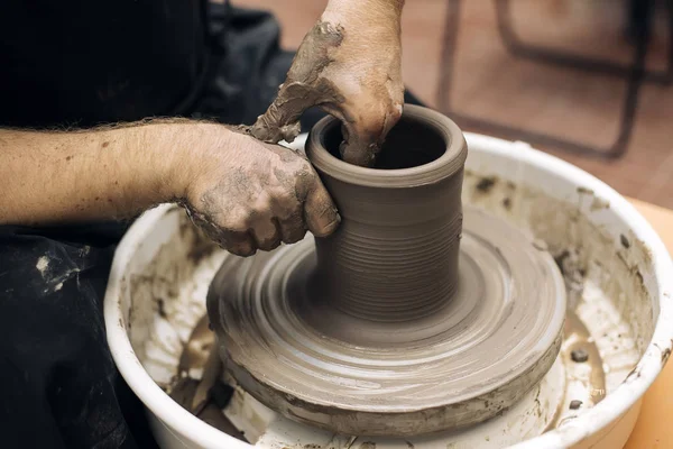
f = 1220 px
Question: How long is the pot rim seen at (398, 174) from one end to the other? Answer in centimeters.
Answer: 10.8cm

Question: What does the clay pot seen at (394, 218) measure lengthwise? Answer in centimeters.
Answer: 15.3cm

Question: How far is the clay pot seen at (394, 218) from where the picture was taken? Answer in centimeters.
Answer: 84.0cm

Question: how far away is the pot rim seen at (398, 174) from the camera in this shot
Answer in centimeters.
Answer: 82.6cm

